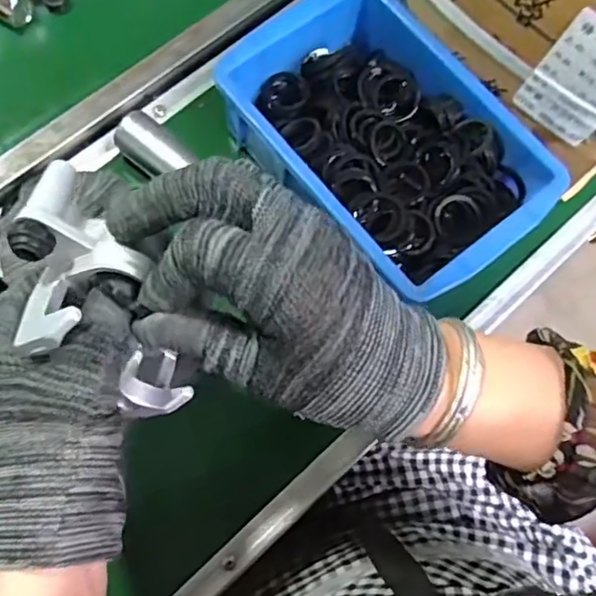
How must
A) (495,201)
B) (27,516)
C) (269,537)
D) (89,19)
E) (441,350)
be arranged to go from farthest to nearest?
1. (89,19)
2. (495,201)
3. (269,537)
4. (441,350)
5. (27,516)

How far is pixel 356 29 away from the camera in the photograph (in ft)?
1.51

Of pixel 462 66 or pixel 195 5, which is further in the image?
pixel 195 5

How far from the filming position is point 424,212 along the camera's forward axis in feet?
1.30

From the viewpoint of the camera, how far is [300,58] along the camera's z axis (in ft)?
1.44

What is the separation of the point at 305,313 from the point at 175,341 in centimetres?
6.2

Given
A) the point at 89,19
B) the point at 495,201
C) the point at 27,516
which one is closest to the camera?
the point at 27,516

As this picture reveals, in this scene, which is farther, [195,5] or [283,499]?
[195,5]

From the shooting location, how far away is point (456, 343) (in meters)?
0.26

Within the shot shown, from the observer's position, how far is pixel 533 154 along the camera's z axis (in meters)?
0.41

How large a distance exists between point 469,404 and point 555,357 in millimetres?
55

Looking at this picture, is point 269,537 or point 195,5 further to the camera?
point 195,5

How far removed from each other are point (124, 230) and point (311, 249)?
0.08 m

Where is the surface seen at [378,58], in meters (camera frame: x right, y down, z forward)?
(0.056, -0.169, 0.443)

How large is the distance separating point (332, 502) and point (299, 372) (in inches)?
11.14

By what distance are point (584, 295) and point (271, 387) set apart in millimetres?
1133

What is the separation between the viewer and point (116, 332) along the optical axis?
239mm

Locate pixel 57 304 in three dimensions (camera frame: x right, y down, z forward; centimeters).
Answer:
(-10.1, 0.3, 24.9)

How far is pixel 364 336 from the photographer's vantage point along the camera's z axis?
0.23 metres

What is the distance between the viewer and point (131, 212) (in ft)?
0.78

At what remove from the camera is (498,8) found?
0.37m

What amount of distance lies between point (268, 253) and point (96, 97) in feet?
0.92

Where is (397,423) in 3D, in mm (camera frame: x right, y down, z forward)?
(40, 50, 247)
